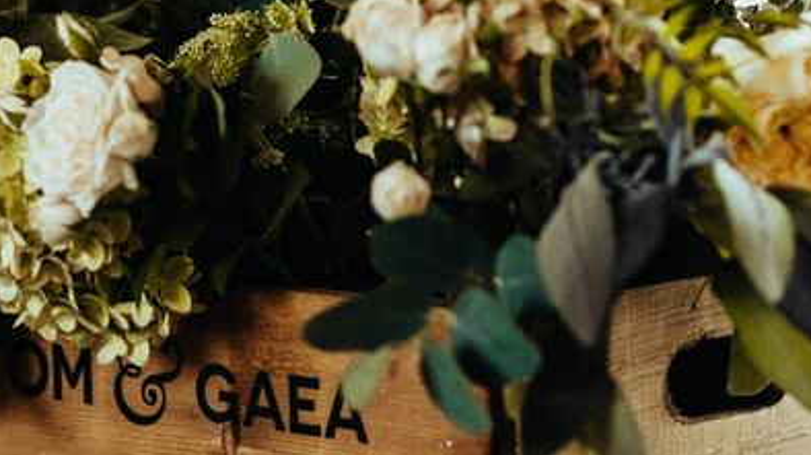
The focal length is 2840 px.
I'd like the distance from the camera to the sage leaf at (581, 256). Answer in cm. Around 94.9 cm
What's the grasp width for the sage leaf at (581, 256) (cm)? Around 2.6 cm
Depth reading at the green hydrangea at (11, 243) (cm)? Around 110.3 cm
